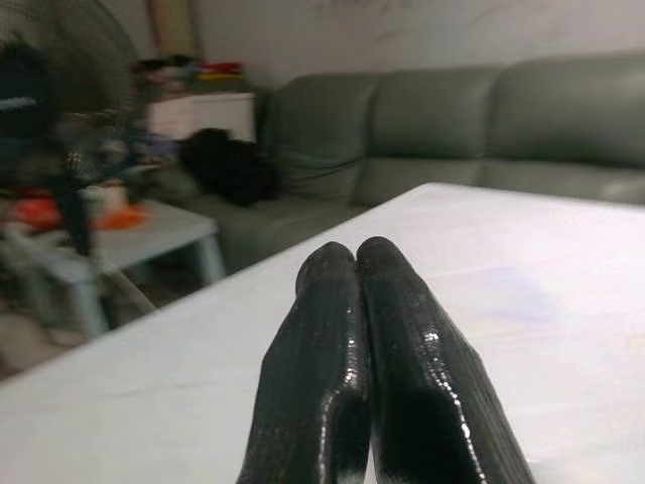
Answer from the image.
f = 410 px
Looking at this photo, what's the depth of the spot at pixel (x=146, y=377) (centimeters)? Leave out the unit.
29.6
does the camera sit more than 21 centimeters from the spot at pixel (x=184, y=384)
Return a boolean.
True
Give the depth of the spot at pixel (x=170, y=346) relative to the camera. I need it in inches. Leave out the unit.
13.0
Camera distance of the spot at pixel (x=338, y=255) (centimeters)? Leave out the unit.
8.8
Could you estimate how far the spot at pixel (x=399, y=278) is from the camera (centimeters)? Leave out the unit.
7.4
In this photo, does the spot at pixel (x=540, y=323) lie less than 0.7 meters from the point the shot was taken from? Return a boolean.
True
